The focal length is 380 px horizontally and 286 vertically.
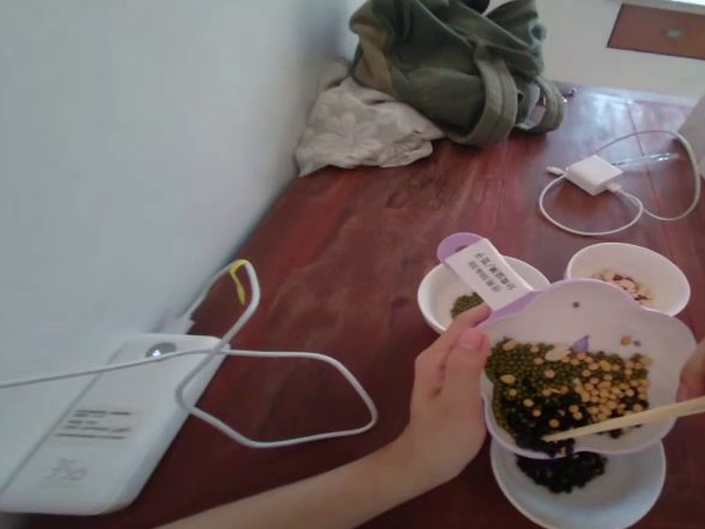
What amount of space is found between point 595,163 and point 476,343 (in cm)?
42.7

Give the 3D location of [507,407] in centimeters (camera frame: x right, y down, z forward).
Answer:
(9.4, 12.4, 22.2)

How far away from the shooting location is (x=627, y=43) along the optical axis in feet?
4.105

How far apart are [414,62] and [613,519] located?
2.300 feet

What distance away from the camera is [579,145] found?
1.772ft

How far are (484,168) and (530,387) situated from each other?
426 millimetres

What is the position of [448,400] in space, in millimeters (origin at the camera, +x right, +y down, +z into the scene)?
(51, 103, 208)

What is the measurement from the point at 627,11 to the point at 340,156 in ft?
5.426

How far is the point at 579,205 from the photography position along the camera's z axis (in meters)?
0.445

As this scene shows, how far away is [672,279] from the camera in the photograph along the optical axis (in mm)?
284

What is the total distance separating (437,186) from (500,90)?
19.2 centimetres

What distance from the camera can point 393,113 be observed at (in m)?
0.529

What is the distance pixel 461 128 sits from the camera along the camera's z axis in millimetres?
549

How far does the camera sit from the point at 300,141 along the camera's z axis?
573 mm

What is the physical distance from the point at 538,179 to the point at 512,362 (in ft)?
1.283

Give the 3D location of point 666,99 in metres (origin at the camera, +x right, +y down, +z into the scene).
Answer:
(0.645, -0.487, 0.651)

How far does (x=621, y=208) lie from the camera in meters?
0.427

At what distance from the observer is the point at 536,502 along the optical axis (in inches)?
8.35
